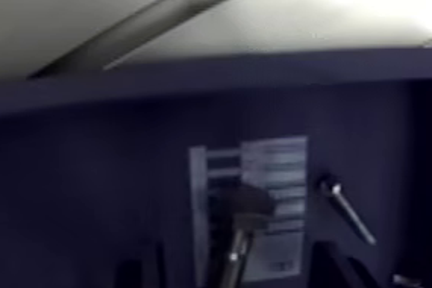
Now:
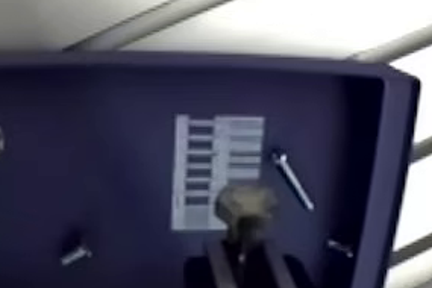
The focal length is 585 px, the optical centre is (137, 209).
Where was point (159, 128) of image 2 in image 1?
[169, 166]
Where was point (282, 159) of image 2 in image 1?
[335, 190]
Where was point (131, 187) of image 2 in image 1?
[139, 244]
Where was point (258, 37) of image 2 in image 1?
[292, 29]
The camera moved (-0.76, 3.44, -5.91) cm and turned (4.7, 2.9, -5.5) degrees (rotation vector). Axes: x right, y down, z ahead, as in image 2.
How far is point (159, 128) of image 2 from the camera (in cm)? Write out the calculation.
In image 1: (169, 166)
Lens distortion: small
Without the rotation = (169, 166) rotated by (-4.7, -2.9, 5.5) degrees = (141, 216)
Disparity in y = 216 - 128 = 88 px
Pixels from centre = 216 - 209 = 7 px
Depth = (focal length * move down - pixels from centre * move ahead) / disparity = (585 * 3.44 - 7 * (-5.91)) / 88 = (2012.4 - (-41.37)) / 88 = 2053.77 / 88 = 23.3 cm
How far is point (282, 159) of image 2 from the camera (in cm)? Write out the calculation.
In image 1: (335, 190)
Lens distortion: too large to triangulate
Depth by eye ≈ 23.4 cm
